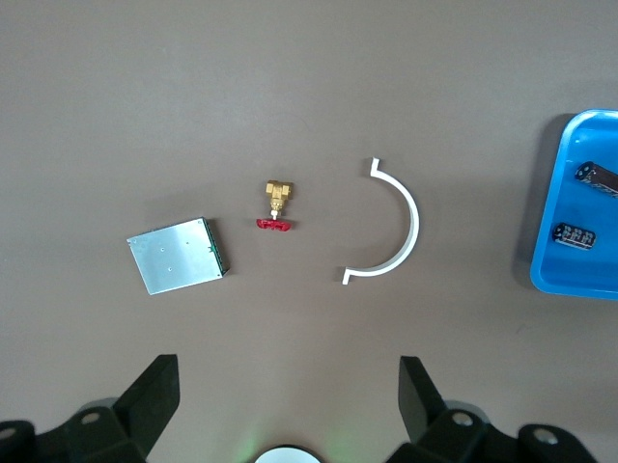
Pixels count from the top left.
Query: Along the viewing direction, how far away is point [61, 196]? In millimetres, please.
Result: Approximately 610 mm.
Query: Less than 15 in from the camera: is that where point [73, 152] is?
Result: No.
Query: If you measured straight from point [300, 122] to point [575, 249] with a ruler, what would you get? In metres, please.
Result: Approximately 0.457 m.
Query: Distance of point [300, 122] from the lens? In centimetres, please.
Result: Approximately 55.4 cm.
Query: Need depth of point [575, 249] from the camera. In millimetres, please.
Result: Approximately 564 mm.
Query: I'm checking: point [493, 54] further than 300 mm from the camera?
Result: Yes.
